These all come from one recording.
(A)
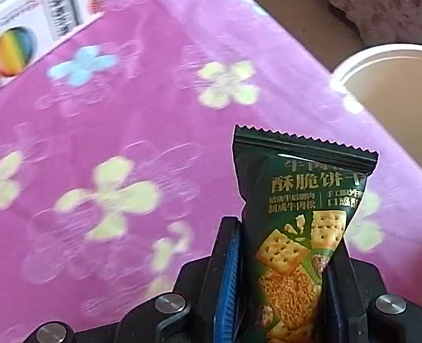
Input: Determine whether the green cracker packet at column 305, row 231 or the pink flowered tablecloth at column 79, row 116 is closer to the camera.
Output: green cracker packet
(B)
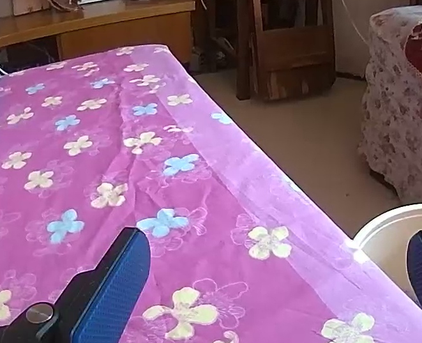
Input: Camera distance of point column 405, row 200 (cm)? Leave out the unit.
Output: 96.3
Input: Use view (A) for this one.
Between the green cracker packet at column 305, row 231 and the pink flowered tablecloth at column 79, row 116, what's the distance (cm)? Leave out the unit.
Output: 16.4
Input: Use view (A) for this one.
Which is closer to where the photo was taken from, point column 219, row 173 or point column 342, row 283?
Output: point column 342, row 283
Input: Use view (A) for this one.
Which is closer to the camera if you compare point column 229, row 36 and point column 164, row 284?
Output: point column 164, row 284
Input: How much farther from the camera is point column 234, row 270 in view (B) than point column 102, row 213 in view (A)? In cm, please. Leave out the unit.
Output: 11.3
